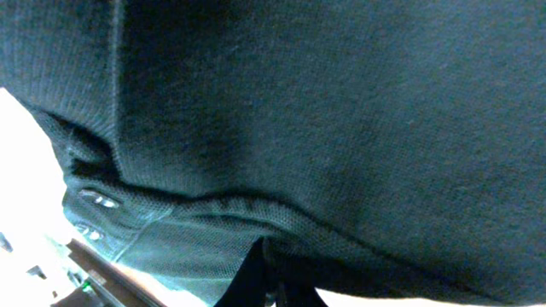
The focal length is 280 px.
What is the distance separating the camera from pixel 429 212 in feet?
0.25

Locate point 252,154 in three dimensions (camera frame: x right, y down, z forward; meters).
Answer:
(-0.005, 0.001, 0.085)

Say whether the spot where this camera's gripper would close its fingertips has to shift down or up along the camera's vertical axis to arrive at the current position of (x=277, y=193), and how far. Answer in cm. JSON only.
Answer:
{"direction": "up", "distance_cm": 2.2}

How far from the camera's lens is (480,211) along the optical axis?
0.238 ft

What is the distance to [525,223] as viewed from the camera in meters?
0.07

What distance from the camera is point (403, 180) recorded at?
7.6 cm

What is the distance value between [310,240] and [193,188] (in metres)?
0.04

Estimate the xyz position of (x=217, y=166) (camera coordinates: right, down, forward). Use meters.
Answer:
(-0.017, 0.005, 0.090)

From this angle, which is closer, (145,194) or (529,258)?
(529,258)

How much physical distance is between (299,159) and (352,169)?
0.01m

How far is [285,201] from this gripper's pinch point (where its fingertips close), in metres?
0.02

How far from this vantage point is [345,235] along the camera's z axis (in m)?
0.08

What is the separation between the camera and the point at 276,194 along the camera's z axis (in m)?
0.09

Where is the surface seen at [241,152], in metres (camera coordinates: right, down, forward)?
(-0.009, 0.000, 0.086)

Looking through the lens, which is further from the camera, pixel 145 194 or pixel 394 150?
pixel 145 194

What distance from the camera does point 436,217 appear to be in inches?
3.01

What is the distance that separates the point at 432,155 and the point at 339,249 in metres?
0.04

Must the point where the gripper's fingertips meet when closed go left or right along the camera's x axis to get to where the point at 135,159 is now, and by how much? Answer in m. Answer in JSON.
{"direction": "left", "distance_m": 0.046}

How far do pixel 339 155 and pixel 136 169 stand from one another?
0.224 ft

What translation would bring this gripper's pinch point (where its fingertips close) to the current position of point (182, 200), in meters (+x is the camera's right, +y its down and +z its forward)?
(-0.031, -0.018, 0.003)

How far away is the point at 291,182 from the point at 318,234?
0.059ft

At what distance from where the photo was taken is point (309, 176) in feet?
0.27

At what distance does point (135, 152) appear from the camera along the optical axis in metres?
0.09

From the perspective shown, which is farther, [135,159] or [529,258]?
[135,159]
